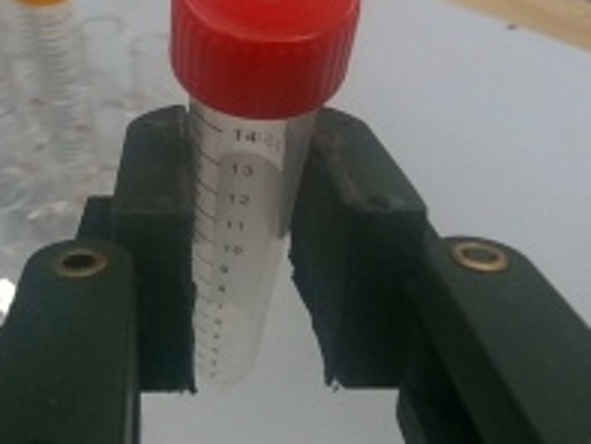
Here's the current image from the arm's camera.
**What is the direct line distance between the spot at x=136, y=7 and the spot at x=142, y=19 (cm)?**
1.6 cm

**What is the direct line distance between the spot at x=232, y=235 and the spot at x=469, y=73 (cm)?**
31.8 cm

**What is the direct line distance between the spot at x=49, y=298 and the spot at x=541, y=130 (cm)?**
32.9 cm

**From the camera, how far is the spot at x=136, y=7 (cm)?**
39.7 cm

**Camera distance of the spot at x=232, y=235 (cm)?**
9.1 cm

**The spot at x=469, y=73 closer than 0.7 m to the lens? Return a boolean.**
true

